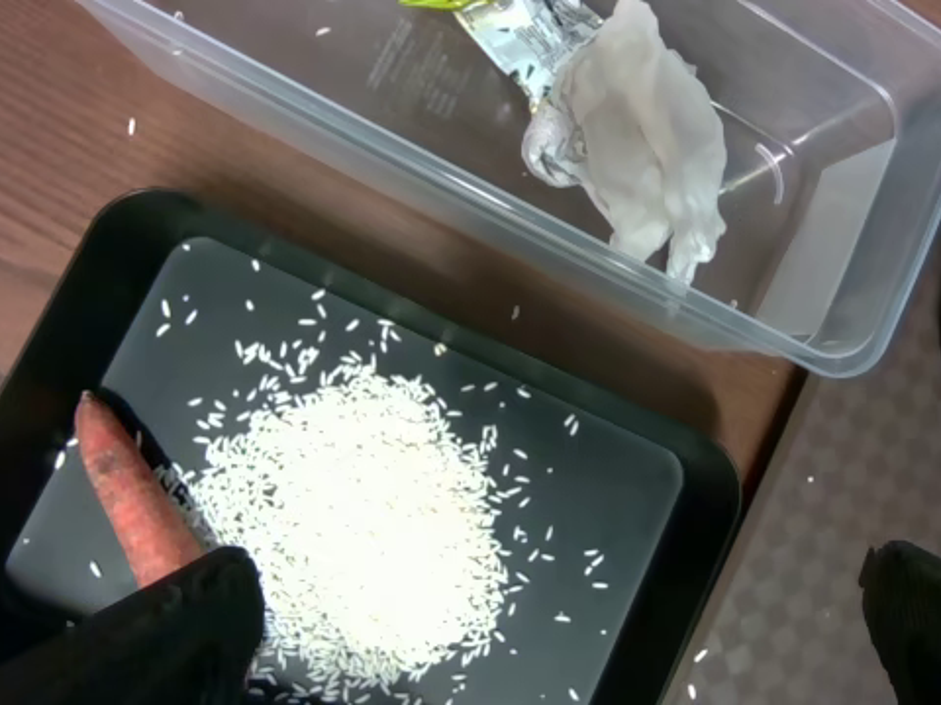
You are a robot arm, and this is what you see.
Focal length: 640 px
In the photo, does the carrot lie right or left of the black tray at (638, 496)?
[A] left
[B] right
A
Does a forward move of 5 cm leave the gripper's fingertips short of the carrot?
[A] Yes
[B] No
A
